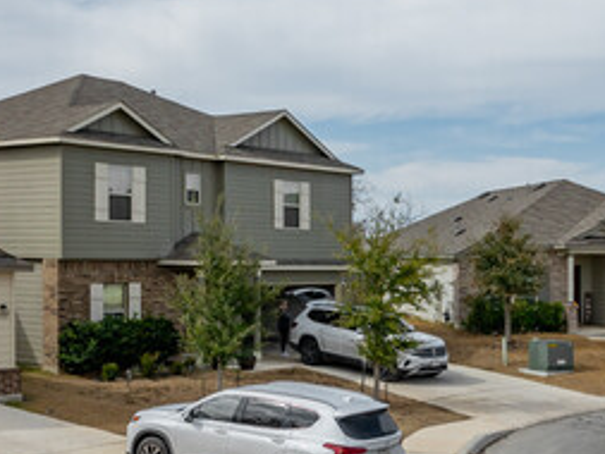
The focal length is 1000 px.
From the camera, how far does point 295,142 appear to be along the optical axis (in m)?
32.4

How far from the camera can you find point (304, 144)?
32692mm

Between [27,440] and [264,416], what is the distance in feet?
18.9

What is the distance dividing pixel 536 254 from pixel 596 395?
9813 mm

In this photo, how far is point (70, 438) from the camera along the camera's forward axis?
17.9m

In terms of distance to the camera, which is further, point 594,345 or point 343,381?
point 594,345

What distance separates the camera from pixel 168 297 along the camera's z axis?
28106 mm

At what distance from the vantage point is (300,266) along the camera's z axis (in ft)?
101

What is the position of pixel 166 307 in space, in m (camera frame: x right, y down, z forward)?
(-3.85, 2.29, 28.21)

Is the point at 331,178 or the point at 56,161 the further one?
the point at 331,178

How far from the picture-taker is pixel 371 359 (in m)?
21.7

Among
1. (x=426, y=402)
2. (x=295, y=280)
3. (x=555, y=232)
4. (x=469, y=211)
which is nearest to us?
(x=426, y=402)

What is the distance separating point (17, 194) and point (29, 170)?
2.49ft

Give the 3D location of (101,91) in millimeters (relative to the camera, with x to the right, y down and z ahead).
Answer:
(-5894, -3928, 29920)

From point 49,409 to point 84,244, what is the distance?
654 cm

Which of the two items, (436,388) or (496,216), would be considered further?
(496,216)

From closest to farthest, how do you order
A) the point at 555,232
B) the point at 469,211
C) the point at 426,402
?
the point at 426,402 < the point at 555,232 < the point at 469,211

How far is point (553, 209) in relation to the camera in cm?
4172

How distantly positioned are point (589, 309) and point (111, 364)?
22591mm

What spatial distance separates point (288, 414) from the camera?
13648 millimetres

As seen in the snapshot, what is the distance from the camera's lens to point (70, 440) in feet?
58.0

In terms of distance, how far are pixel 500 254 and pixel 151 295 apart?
11.0 m
